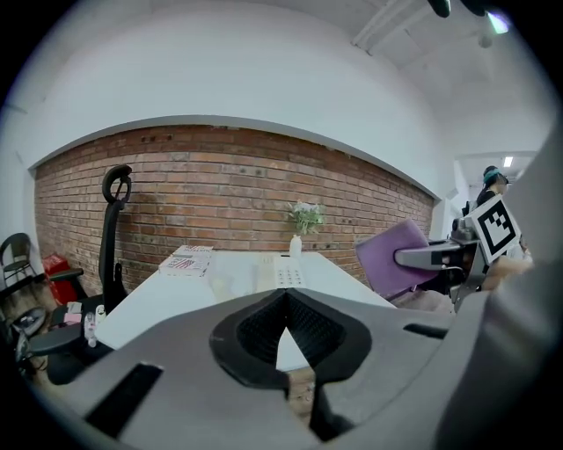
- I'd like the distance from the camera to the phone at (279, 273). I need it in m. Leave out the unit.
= 0.433
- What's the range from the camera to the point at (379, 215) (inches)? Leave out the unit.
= 39.0
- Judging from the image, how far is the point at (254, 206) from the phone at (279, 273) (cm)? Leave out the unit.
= 41.4
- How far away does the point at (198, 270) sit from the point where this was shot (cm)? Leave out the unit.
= 41.4
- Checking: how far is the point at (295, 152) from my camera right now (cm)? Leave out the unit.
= 73.3
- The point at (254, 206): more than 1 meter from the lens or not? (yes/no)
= No
